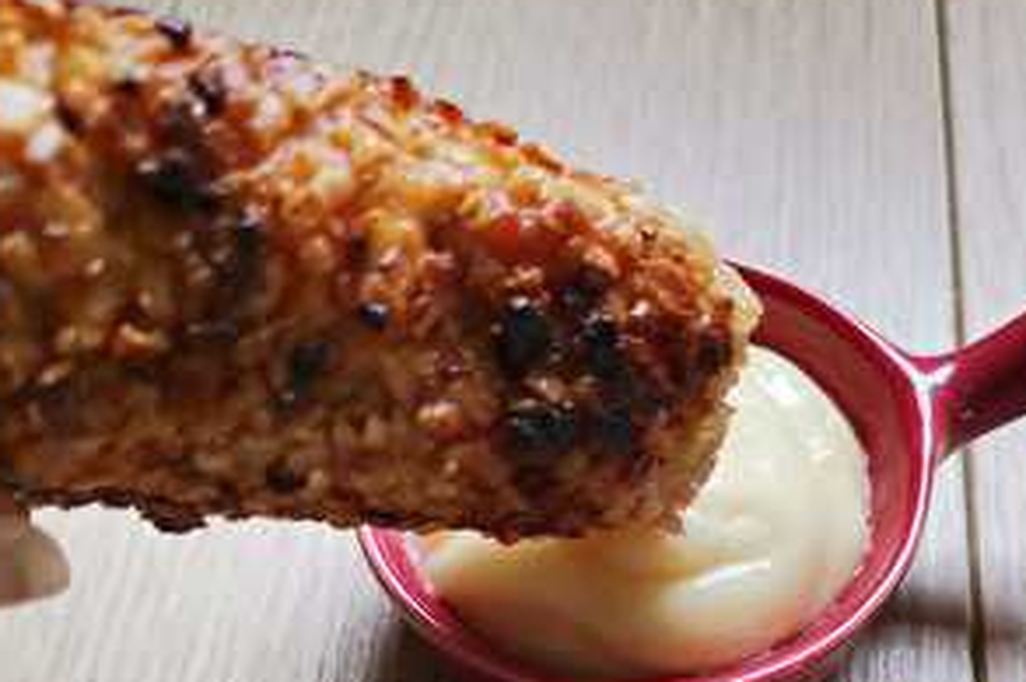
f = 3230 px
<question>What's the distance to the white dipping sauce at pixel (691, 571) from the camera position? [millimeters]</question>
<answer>approximately 424 millimeters</answer>
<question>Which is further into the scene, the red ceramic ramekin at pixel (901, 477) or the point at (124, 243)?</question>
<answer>the red ceramic ramekin at pixel (901, 477)</answer>
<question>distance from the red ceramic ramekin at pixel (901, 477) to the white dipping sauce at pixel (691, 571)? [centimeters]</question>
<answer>approximately 4.0 centimeters</answer>
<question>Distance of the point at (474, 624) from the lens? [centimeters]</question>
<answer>approximately 43.0 centimeters</answer>
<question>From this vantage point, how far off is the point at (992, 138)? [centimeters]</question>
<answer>approximately 54.0 centimeters</answer>
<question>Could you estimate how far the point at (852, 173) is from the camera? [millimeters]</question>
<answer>approximately 531 millimeters</answer>
